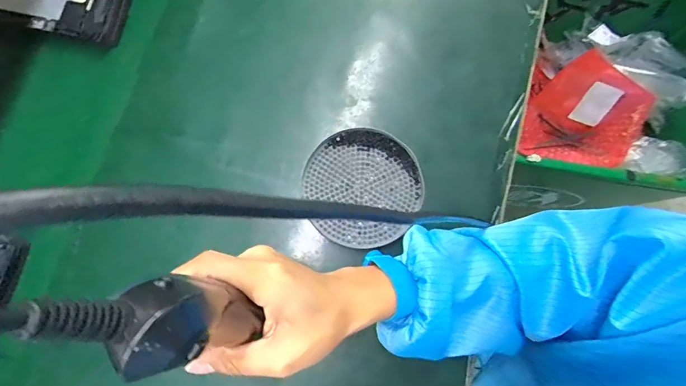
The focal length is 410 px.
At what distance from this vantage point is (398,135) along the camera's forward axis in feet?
1.384

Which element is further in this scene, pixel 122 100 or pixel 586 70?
pixel 586 70

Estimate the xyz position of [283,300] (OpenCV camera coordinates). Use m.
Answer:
(-0.035, 0.064, 0.239)

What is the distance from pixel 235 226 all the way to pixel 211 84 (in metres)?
0.150

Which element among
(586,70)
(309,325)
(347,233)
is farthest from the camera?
(586,70)

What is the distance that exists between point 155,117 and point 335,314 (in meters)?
0.292

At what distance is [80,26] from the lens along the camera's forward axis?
0.404m

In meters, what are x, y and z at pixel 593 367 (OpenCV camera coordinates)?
(0.194, 0.135, 0.314)

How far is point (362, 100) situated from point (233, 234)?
7.33 inches

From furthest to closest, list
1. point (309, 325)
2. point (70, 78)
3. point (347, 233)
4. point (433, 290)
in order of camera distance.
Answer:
point (70, 78), point (347, 233), point (433, 290), point (309, 325)

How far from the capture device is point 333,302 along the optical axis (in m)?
0.263

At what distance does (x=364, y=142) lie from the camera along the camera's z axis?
395 millimetres

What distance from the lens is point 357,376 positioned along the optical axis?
365mm

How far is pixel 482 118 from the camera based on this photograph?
1.379 ft

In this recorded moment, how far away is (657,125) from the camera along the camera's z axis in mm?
710

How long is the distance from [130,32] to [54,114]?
4.51 inches

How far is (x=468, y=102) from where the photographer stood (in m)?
0.426

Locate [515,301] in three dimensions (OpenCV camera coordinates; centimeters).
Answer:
(13.7, 8.6, 32.3)

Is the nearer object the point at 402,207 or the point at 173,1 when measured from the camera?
the point at 402,207

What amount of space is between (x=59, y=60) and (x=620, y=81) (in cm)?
76.0

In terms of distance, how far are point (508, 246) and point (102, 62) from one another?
435 millimetres

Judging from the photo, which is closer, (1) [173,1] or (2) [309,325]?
(2) [309,325]

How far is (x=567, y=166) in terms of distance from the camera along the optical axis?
1.767ft
